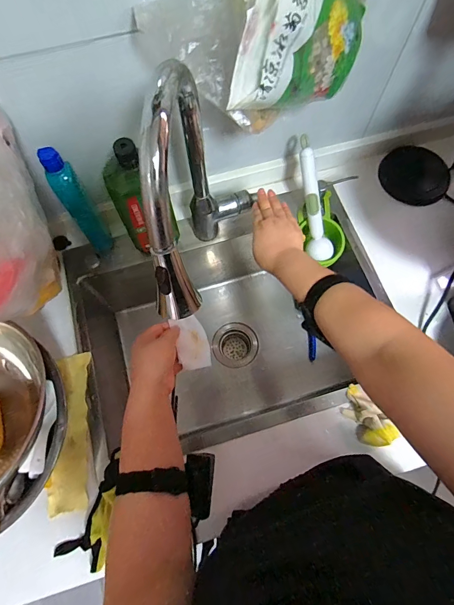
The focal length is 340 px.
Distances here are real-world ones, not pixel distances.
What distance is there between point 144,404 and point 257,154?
22.16 inches

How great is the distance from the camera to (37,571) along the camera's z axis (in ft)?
2.04

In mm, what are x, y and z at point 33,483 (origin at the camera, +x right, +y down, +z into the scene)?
(-279, 261, 491)

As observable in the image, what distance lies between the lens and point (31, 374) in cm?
53.4

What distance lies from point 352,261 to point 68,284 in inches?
22.59

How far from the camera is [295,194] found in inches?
30.17

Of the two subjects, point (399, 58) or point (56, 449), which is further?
point (399, 58)

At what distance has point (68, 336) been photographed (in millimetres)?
650

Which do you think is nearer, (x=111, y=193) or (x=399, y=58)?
(x=111, y=193)

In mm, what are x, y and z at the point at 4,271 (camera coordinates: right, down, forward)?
(-233, -32, 358)

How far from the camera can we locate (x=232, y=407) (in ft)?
3.24

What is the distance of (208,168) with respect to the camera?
2.461 feet

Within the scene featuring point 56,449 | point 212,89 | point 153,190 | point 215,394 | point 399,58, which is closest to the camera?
point 153,190

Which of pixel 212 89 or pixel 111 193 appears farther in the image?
pixel 111 193

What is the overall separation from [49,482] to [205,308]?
0.59 meters

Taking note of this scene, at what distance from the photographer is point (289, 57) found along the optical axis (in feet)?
1.33

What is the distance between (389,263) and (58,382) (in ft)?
2.11

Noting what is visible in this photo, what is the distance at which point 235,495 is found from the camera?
0.54 metres

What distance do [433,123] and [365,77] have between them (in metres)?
0.21

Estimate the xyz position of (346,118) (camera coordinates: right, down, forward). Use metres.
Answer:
(0.242, -0.374, 0.694)

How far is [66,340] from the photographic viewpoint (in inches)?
25.47

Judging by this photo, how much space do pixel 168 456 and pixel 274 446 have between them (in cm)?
24.4

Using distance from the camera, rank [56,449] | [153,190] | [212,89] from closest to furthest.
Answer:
[153,190], [212,89], [56,449]
